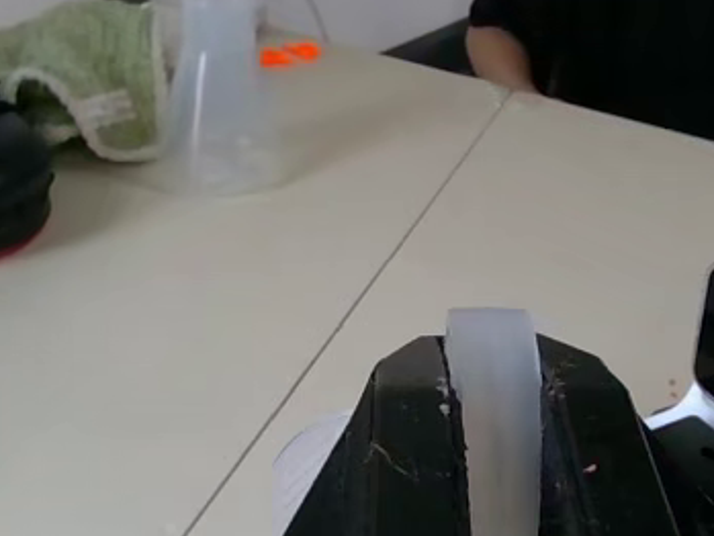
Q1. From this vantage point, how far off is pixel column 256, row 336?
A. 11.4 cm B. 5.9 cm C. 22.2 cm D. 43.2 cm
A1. D. 43.2 cm

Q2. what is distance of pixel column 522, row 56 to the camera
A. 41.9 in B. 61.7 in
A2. A. 41.9 in

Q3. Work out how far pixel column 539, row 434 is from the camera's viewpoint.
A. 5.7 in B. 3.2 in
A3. B. 3.2 in

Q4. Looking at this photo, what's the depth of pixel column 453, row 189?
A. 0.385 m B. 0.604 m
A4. B. 0.604 m

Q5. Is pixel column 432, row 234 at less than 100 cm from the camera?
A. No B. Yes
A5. B. Yes

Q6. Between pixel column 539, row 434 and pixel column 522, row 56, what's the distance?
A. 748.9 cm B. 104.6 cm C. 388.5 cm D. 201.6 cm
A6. B. 104.6 cm

